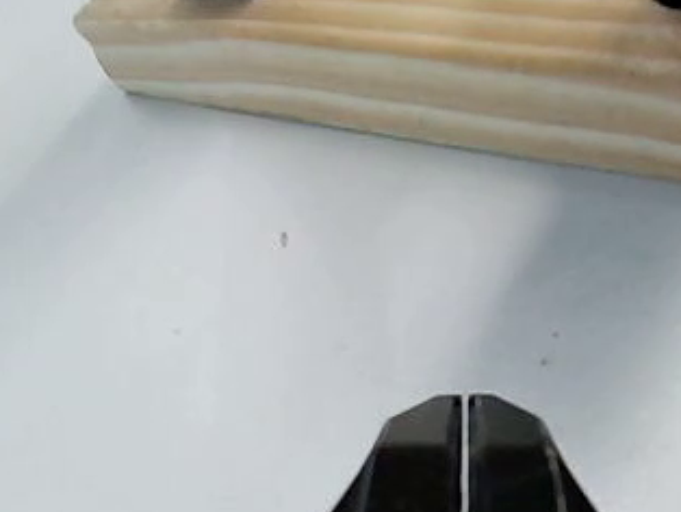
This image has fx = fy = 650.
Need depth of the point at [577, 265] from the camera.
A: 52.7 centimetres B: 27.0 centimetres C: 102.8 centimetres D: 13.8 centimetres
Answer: D: 13.8 centimetres
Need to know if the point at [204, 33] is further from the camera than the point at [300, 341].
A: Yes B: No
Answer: A: Yes
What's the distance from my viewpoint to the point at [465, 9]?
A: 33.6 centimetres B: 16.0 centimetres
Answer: B: 16.0 centimetres
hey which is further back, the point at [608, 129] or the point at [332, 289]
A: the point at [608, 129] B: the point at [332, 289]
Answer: B: the point at [332, 289]
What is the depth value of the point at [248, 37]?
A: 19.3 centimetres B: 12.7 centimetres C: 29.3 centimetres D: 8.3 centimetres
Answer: A: 19.3 centimetres
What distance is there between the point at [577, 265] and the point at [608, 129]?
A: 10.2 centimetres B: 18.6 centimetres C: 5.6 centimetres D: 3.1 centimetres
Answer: D: 3.1 centimetres
